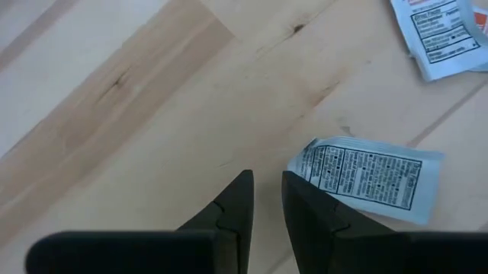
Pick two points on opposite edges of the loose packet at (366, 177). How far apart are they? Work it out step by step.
Physical span ≈ 6.4 cm
Opposite edges: (288, 164), (437, 189)
Span in pixels = √((437 - 288)² + (189 - 164)²) = 151 px
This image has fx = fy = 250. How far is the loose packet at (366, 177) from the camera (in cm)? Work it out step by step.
Distance = focal length × physical span / span in pixels = 250 × 6.4 / 151 = 10.6 cm
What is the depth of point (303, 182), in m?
0.09
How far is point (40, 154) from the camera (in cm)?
12.3
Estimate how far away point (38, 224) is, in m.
0.12
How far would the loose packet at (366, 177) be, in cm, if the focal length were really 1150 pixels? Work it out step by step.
Distance = focal length × physical span / span in pixels = 1150 × 6.4 / 151 = 48.7 cm
